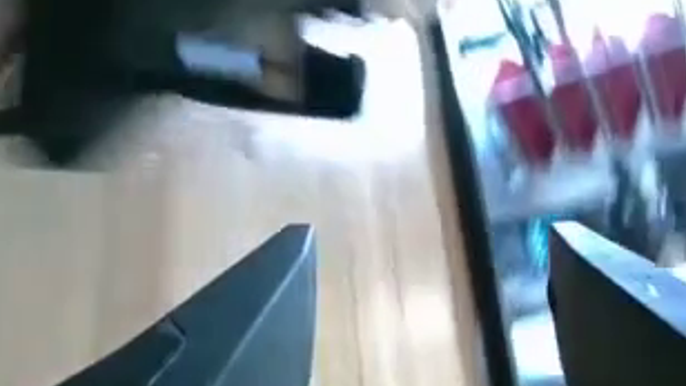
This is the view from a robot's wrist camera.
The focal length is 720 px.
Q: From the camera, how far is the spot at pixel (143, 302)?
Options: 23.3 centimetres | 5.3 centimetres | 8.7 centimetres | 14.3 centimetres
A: 23.3 centimetres
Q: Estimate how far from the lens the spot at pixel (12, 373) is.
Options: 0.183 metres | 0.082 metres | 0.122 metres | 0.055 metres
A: 0.183 metres
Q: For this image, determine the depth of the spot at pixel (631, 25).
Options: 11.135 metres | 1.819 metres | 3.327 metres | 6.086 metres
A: 3.327 metres
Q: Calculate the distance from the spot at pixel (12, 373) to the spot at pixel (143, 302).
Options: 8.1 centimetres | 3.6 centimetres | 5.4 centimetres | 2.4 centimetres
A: 5.4 centimetres
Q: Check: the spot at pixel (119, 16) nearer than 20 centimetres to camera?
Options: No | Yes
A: Yes
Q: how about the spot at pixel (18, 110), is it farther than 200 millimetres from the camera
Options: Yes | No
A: No
